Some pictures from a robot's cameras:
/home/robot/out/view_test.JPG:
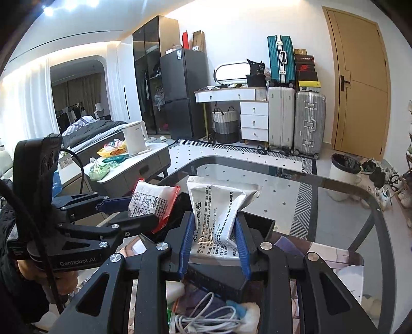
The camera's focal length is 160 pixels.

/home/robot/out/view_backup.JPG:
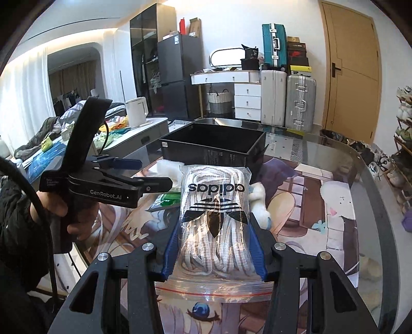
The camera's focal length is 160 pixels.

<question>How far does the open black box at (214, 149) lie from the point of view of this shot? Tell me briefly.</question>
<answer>The open black box at (214, 149) sits about 9.4in away.</answer>
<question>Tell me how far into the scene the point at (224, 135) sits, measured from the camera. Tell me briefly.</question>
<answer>I'd estimate 13.6in.</answer>
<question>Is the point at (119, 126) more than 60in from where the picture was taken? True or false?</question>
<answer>False</answer>
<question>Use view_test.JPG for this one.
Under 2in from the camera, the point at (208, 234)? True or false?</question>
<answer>False</answer>
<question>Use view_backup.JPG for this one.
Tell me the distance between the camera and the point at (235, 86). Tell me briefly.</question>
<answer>Maybe 69.0in.</answer>
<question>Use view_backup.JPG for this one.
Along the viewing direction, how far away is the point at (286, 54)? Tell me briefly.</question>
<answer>49.1in, roughly.</answer>
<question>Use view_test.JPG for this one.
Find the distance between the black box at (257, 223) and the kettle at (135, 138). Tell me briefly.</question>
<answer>roughly 41.4in</answer>
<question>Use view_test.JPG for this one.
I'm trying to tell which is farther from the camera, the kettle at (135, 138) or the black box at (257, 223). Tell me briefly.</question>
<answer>The kettle lies farther out.</answer>
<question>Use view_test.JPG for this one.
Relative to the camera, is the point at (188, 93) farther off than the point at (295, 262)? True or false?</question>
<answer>True</answer>
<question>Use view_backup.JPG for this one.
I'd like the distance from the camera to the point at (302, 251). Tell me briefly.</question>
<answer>The point at (302, 251) sits about 6.3in away.</answer>
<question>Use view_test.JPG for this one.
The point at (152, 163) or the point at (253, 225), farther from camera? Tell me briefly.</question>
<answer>Looks like the point at (152, 163).</answer>
